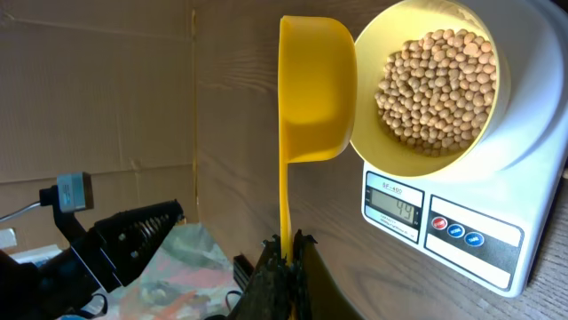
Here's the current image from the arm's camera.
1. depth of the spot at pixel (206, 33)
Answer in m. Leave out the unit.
0.76
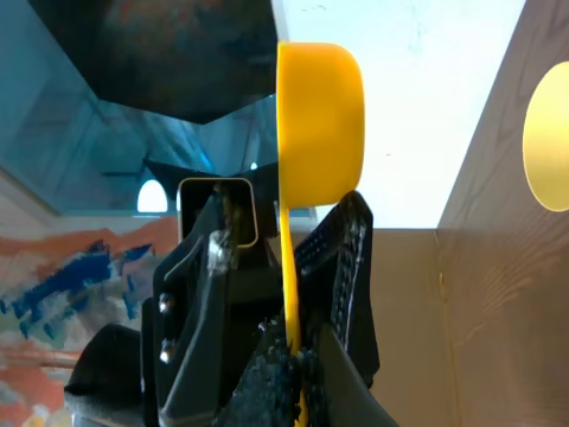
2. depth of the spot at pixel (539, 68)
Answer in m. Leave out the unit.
0.50
